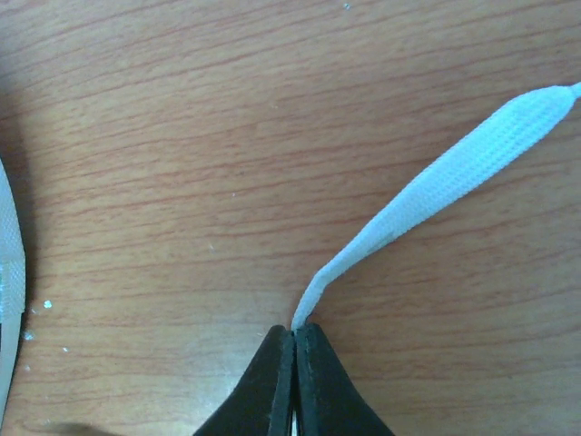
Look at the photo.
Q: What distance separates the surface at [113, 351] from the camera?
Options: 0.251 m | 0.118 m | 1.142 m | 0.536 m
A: 0.118 m
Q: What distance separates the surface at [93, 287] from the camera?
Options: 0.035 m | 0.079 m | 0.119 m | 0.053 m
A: 0.119 m
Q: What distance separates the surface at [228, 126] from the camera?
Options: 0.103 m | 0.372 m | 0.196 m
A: 0.103 m
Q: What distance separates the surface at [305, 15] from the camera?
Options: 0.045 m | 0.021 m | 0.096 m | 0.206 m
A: 0.096 m
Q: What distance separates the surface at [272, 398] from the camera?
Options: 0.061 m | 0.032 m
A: 0.061 m
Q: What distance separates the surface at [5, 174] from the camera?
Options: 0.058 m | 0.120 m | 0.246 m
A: 0.120 m
